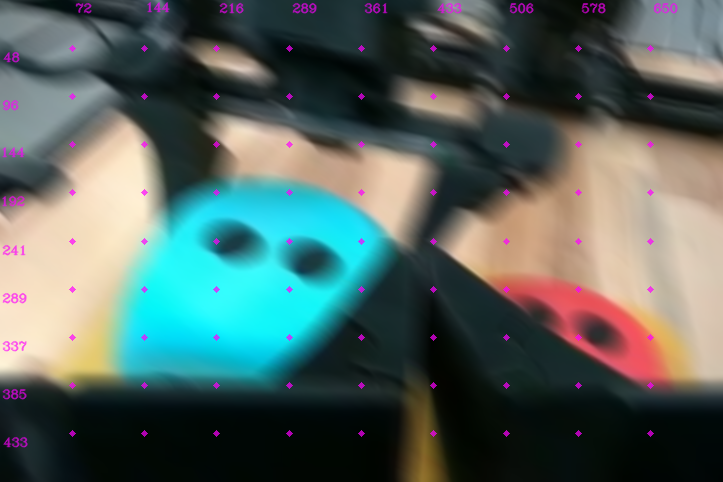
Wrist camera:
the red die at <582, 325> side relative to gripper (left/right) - Right.
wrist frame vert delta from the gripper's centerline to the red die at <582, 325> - Down 9.1cm.
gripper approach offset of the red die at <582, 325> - 10.5cm.
